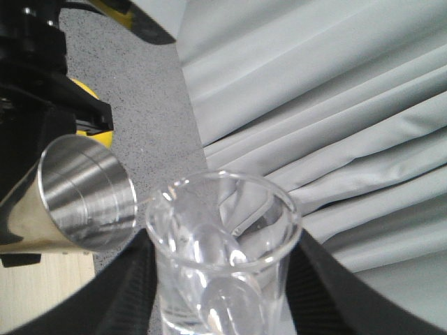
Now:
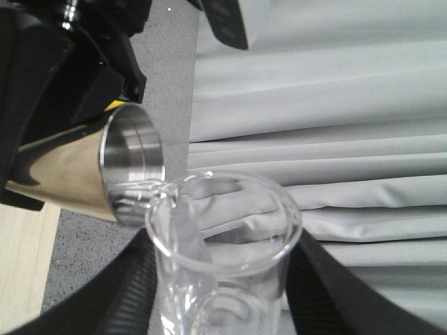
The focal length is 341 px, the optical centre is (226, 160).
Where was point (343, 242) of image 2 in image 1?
[383, 188]
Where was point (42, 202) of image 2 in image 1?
[37, 254]
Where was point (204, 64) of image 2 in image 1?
[191, 68]
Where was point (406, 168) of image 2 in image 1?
[422, 92]
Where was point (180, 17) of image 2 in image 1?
hidden
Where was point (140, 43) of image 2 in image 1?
[119, 73]
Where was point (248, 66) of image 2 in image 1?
[232, 53]
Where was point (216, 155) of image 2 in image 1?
[232, 149]
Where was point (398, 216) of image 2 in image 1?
[431, 142]
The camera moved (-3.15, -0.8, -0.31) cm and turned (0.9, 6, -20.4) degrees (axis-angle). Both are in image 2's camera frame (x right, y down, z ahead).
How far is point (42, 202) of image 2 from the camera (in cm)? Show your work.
Match in image 1: (37, 254)
Lens distortion: small
Without the rotation = (37, 254) rotated by (-0.9, -6, 20.4) degrees = (-37, 183)
Disparity in x = -37 − 42 = -79 px
Pixels from centre = -37 − 226 = -263 px
Depth = (focal length × move right − pixels from centre × move ahead) / disparity = (341 × (-3.15) − (-263) × (-0.31)) / (-79) = (-1074.15 − 81.53) / (-79) = -1155.68 / (-79) = 14.6 cm
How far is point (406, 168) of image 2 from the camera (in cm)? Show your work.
Match in image 1: (422, 92)
Lens distortion: small
Without the rotation = (422, 92) rotated by (-0.9, -6, 20.4) degrees = (387, 163)
Disparity in x = 387 − 406 = -19 px
Pixels from centre = 387 − 226 = 161 px
Depth = (focal length × move right − pixels from centre × move ahead) / disparity = (341 × (-3.15) − 161 × (-0.31)) / (-19) = (-1074.15 − (-49.91)) / (-19) = -1024.24 / (-19) = 53.9 cm
